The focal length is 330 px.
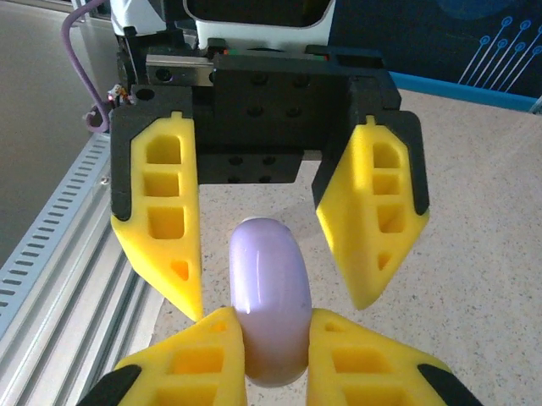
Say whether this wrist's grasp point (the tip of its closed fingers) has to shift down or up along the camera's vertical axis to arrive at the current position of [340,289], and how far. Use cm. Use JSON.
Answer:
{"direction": "down", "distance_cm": 6.1}

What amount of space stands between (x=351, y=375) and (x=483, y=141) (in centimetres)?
67.1

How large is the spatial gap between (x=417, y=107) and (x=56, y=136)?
0.621 meters

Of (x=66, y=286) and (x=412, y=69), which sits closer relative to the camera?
(x=66, y=286)

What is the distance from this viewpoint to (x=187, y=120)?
4.24 inches

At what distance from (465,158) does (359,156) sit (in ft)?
1.763

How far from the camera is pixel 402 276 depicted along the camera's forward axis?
0.402m

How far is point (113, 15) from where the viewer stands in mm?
366

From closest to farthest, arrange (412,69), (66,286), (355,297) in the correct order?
1. (355,297)
2. (66,286)
3. (412,69)

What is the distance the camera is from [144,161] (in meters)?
0.102

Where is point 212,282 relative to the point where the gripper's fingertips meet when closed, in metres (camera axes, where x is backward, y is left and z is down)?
(-0.271, 0.067, 0.050)

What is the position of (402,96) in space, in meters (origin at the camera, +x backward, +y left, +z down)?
(-0.655, -0.259, -0.218)

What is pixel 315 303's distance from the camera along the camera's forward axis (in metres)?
0.366

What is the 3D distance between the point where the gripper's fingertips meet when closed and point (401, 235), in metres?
0.053

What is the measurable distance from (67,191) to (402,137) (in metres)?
0.422

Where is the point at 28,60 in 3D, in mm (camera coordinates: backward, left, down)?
(-566, 421, -252)

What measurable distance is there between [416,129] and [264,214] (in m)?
0.316

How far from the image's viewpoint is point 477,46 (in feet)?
2.209

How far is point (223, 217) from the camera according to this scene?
1.377ft

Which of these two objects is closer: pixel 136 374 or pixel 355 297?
pixel 136 374

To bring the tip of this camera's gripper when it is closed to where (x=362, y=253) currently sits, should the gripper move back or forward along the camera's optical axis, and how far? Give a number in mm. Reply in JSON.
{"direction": "forward", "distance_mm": 22}

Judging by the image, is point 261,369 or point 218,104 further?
point 218,104

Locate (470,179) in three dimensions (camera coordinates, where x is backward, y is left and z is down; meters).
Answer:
(-0.529, -0.319, -0.043)

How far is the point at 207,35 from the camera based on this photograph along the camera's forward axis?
0.127m

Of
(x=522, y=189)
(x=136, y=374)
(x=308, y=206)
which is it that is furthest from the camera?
(x=522, y=189)

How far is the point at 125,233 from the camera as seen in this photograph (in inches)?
3.80

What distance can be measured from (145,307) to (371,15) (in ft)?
2.168
